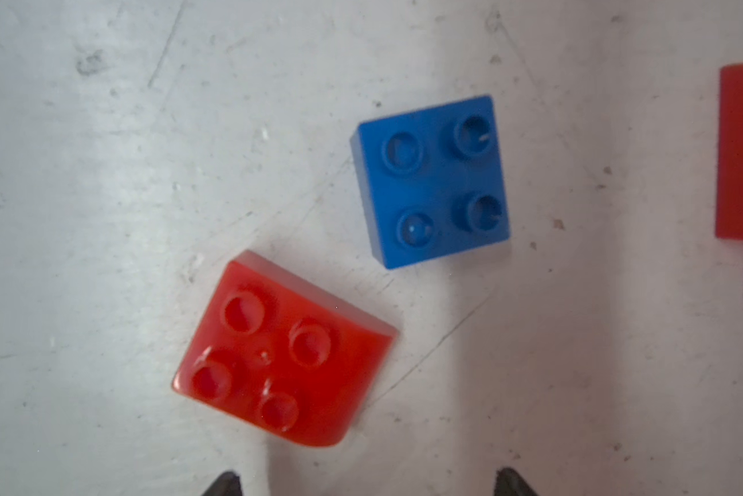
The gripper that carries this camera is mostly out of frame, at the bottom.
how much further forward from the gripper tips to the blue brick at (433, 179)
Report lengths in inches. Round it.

1 in

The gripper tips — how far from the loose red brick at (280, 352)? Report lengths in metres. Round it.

0.04 m

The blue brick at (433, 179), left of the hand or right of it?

right

